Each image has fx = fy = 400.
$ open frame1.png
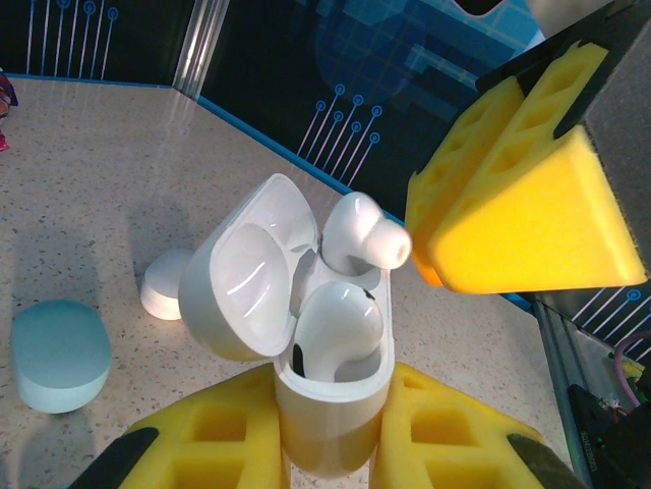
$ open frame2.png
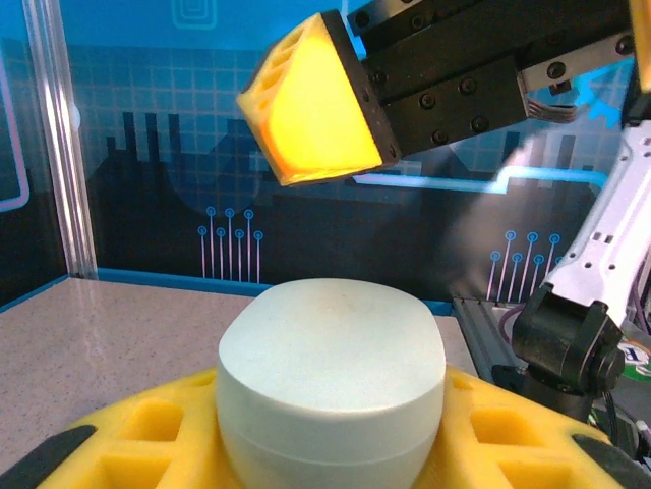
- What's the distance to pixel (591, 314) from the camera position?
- Around 34.4 cm
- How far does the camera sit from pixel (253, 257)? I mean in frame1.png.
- Around 7.3 cm
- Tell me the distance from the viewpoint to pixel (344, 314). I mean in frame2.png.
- Around 7.6 cm
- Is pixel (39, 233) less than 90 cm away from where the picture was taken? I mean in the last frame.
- Yes
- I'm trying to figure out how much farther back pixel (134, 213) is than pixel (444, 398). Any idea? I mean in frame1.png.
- Around 28.0 cm
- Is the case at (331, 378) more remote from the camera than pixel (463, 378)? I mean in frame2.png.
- No
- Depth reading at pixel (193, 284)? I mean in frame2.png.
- Around 77.2 cm
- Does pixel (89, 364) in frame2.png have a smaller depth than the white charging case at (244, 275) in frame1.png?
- No
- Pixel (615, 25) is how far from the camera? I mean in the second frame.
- Around 12.6 cm
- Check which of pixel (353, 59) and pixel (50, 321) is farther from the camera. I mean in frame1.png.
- Pixel (353, 59)
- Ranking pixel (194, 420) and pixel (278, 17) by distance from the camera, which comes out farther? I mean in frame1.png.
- Pixel (278, 17)
